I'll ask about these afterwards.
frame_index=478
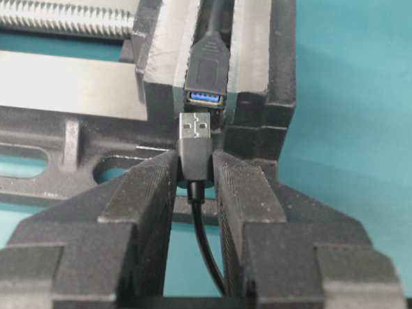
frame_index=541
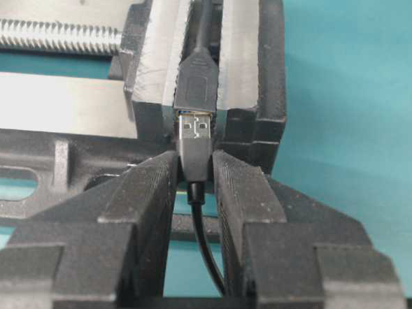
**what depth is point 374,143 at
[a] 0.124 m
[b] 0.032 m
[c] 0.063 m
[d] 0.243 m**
[d]

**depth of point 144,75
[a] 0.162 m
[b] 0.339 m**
[a]

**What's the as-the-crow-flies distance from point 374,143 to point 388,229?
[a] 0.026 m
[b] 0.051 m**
[b]

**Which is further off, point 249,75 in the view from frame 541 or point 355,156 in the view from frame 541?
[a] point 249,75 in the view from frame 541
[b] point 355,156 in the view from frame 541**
[b]

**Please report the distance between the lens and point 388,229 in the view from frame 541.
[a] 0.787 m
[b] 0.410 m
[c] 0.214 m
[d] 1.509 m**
[c]

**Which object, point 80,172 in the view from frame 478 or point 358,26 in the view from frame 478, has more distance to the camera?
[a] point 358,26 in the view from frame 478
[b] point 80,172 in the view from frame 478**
[a]

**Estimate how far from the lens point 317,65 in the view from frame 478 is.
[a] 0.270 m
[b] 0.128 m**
[a]

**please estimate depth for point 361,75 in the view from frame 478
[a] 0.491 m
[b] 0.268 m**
[b]

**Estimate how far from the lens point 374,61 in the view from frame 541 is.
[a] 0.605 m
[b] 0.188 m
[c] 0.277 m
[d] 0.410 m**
[c]

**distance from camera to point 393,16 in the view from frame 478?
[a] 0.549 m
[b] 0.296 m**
[b]

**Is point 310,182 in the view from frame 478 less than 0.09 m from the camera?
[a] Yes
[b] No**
[b]

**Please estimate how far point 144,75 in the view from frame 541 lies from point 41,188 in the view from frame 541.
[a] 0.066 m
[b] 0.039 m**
[a]

